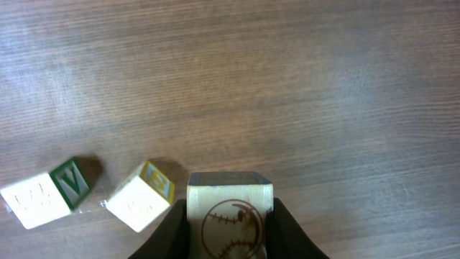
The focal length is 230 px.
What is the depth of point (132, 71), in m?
0.159
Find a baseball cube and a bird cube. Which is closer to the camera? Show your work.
Baseball cube: at (231, 195), depth ≈ 8.1 cm
Bird cube: at (141, 198), depth ≈ 14.9 cm
Depths: 8.1 < 14.9
Closer: baseball cube
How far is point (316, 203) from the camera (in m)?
0.204
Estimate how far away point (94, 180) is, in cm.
17.4
